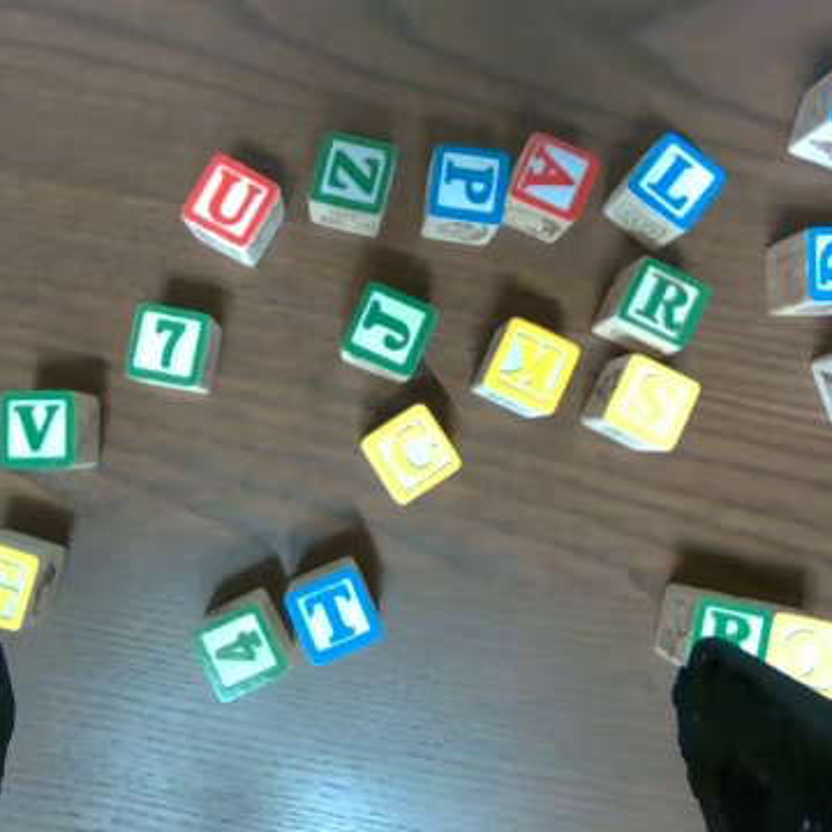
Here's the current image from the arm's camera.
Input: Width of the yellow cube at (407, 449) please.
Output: 3.0 centimeters
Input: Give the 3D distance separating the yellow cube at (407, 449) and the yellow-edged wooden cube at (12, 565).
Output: 16.0 centimeters
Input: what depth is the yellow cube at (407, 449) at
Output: 29.4 centimeters
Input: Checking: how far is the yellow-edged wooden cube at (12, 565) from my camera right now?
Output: 29.1 centimeters
